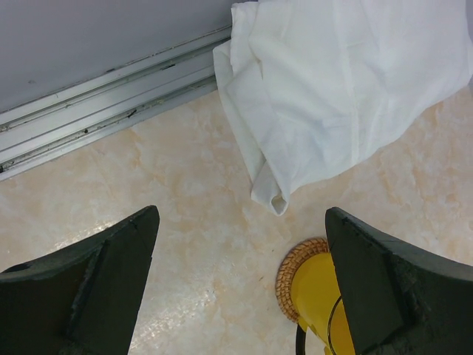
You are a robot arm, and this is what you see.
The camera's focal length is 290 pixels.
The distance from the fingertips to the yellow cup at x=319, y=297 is 17.5 centimeters.
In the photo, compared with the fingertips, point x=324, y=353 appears lower.
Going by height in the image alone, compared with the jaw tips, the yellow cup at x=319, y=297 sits lower.
